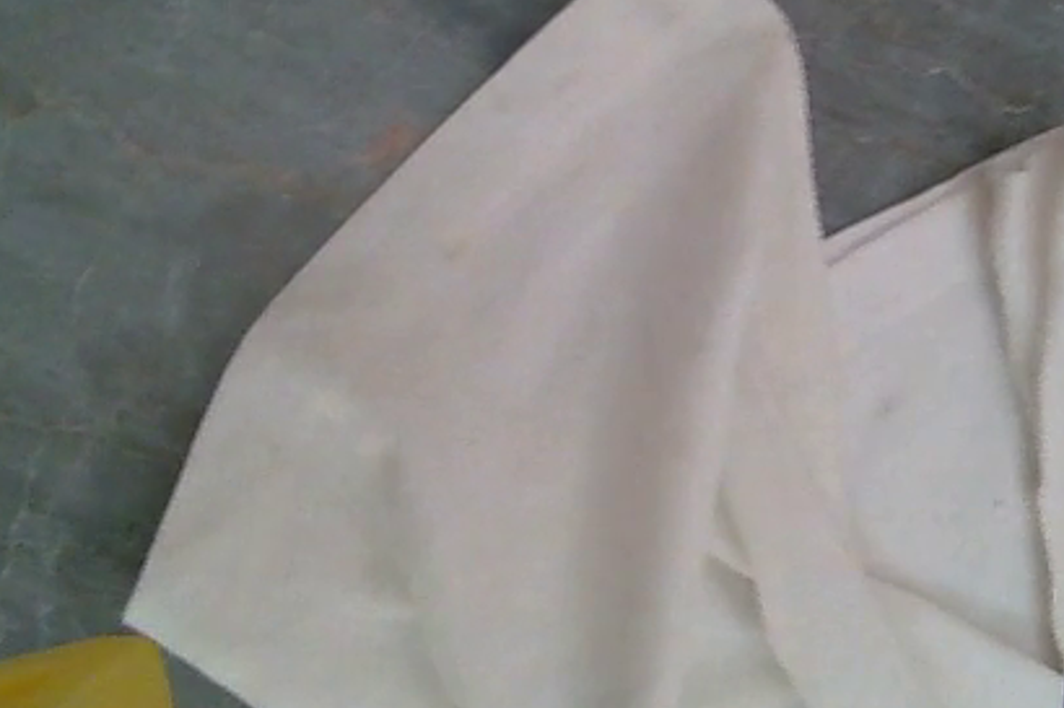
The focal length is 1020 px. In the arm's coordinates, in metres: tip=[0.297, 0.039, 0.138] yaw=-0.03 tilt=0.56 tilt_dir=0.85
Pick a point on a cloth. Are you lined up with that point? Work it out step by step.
Cloth: pixel (642, 519)
Spot straight below the gripper: (395, 438)
Offset right in the image: about 0.054 m
Offset up in the image: about -0.022 m
Image right, in the arm's axes = (cos(yaw), sin(yaw)) = (cos(-0.03), sin(-0.03)) = (1.000, -0.030)
Image up, in the arm's axes = (-sin(yaw), cos(yaw)) = (0.030, 1.000)
Move = offset right * image right + offset up * image up = 0.054 * (1.000, -0.030) + (-0.022) * (0.030, 1.000) = (0.053, -0.024) m
Goal = tip + move = (0.297, 0.039) + (0.053, -0.024) = (0.350, 0.015) m
Distance to move = sqrt(0.053^2 + (-0.024)^2) = 0.058 m
Lined up (within 0.02 m)? 0.058 >= 0.02, so no
